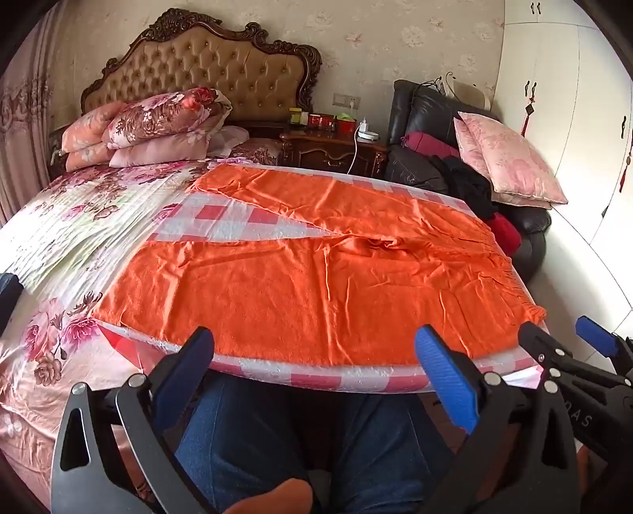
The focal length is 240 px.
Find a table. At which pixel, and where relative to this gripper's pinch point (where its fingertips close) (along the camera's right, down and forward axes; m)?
(317, 378), offset (0.001, 0.096, 0.122)

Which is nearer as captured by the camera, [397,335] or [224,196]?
[397,335]

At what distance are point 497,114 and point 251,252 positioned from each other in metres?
1.899

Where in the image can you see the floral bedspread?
(71, 237)

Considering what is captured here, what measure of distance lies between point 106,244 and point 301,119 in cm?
122.0

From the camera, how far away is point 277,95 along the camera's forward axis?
1258 mm

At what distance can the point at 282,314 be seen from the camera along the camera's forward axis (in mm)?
310

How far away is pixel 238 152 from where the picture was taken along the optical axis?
3.786 ft

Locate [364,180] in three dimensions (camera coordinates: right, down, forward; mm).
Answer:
(139, -233, 675)

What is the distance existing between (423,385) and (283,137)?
1.191m

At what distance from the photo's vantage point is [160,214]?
658 millimetres

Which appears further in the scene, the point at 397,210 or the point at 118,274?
the point at 397,210

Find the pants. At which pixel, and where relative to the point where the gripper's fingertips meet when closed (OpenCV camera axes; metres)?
(317, 253), offset (0.001, -0.047, 0.269)

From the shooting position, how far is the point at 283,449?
257 millimetres

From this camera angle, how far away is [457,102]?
1.023 meters

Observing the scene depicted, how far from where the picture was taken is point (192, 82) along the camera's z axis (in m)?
1.157

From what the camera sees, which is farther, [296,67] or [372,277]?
[296,67]

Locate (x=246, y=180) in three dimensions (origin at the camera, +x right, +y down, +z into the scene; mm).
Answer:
(-182, -210, 594)

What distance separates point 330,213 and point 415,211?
0.216m

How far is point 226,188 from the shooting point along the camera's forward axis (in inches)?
21.69
